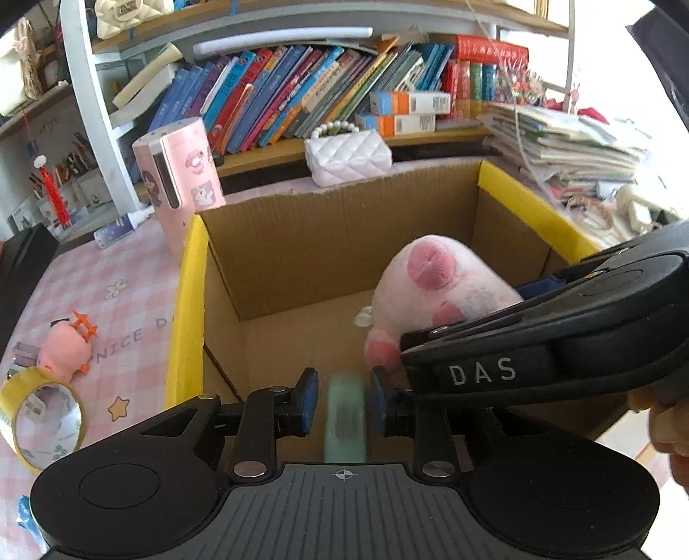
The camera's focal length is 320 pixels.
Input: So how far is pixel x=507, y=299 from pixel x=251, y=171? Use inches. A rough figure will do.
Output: 20 inches
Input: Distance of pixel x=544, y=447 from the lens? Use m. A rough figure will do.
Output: 0.06 metres
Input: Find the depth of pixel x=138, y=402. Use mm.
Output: 232 millimetres
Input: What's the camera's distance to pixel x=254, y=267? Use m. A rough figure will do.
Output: 0.25 metres
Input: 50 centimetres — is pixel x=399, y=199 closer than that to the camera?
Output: yes
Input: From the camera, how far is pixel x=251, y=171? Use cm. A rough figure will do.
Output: 52 centimetres
